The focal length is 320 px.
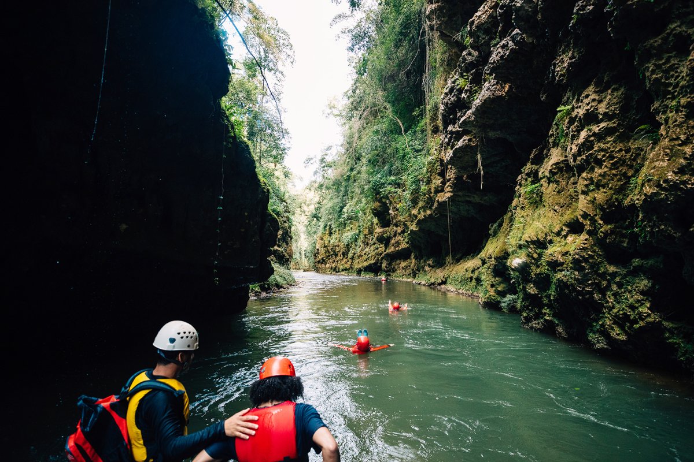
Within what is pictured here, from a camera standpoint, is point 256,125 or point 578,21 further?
point 256,125

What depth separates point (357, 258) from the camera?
35031 millimetres

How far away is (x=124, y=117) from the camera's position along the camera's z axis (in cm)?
567

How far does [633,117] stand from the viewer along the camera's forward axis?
518cm

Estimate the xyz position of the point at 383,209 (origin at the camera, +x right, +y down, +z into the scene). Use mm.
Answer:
(3124, -1874, 27578)

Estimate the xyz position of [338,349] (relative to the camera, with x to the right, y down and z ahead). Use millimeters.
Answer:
(-205, 2703, 7293)

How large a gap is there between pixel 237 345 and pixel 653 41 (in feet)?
30.0

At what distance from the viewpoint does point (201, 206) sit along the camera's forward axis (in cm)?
798

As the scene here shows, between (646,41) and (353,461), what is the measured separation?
21.5 ft

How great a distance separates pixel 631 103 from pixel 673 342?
372 cm

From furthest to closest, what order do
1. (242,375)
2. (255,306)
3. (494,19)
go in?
(255,306)
(494,19)
(242,375)

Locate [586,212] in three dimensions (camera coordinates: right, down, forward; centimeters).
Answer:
(430, -34, 574)

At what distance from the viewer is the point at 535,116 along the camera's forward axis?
9773 mm

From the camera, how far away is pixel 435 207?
17109mm

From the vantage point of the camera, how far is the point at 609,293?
211 inches

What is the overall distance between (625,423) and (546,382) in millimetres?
1319

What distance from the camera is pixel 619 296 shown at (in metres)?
5.21

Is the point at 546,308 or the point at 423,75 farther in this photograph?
the point at 423,75

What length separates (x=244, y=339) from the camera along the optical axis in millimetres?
8148

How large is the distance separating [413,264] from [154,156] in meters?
21.4

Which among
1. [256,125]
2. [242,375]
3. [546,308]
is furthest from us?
[256,125]

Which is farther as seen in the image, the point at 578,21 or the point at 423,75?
the point at 423,75

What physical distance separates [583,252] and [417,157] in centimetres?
1486
